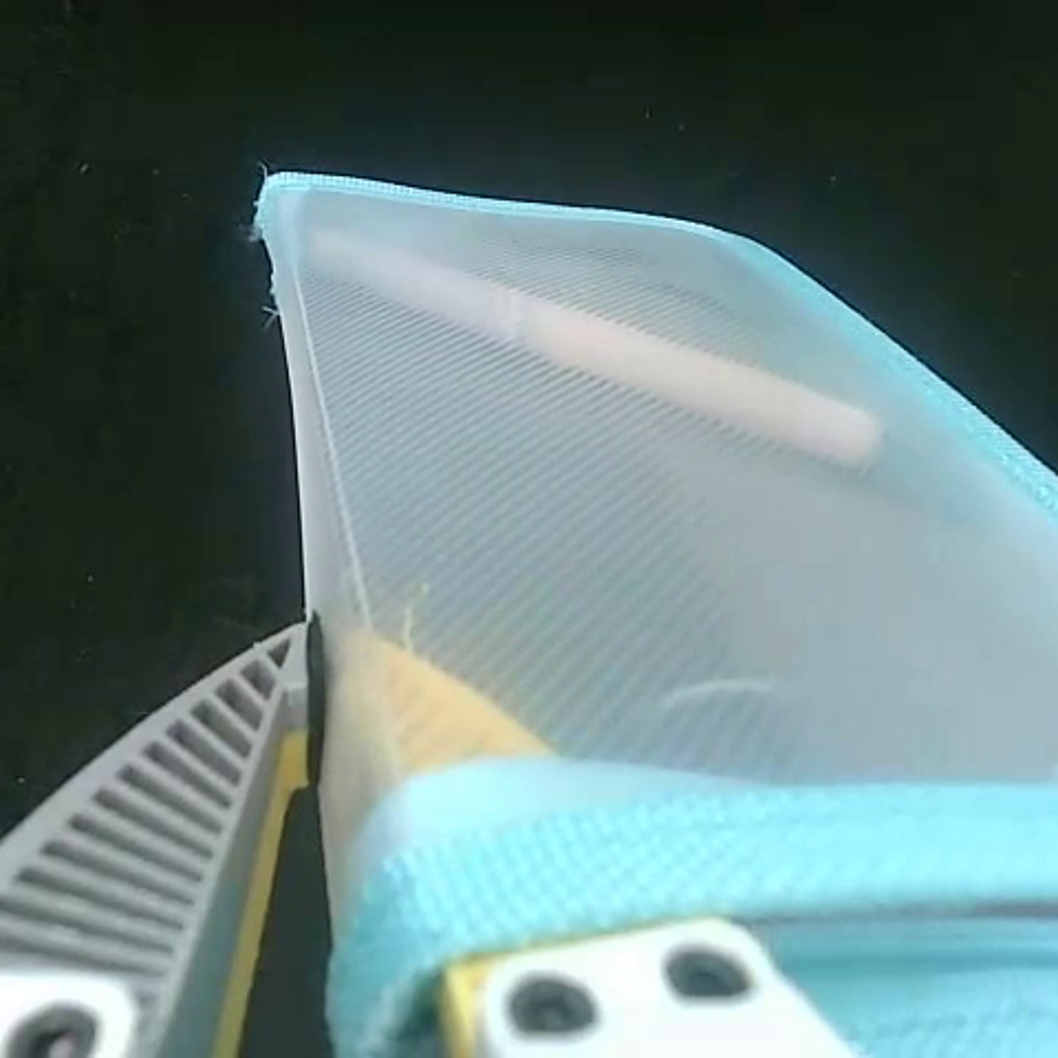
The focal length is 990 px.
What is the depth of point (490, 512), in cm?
21.7
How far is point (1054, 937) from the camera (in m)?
0.103
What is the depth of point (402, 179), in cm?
29.7
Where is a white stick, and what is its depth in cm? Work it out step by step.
Location: (624, 355)
Edge pixels: (316, 253), (880, 444)
Apparent size = √((880 − 316)² + (444 − 253)²) = 595 px
True size ≈ 15.4 cm
Distance = focal length × true size / apparent size = 990 × 15.4 / 595 = 25.6 cm
